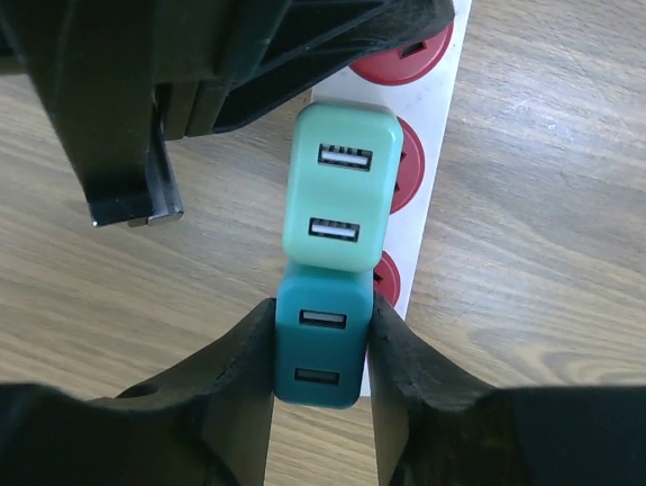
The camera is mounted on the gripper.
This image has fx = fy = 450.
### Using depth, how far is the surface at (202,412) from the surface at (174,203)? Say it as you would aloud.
Four centimetres.

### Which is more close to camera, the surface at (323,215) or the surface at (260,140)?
The surface at (323,215).

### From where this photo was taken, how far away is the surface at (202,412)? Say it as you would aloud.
Seven centimetres.

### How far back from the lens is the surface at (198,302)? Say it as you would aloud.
Twenty-one centimetres.

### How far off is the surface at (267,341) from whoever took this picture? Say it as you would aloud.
Twelve centimetres.

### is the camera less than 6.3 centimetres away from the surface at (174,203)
No.

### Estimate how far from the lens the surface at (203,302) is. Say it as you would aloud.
Twenty-one centimetres.

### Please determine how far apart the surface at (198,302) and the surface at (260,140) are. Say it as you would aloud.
Eight centimetres.

